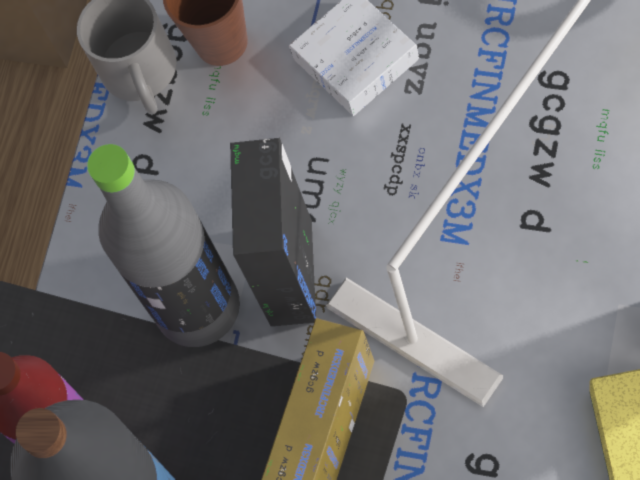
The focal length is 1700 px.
From the look of it, the bottle at (163, 252) is 1.28 m from the camera.
Measured from the camera, the mug at (121, 39) is 1.58 m away.
In camera coordinates, the cup at (215, 36) has a depth of 1.50 m.
The box at (272, 232) appears at a camera distance of 1.30 m.
In this image, the depth of the spot at pixel (256, 466) is roughly 1.42 m.
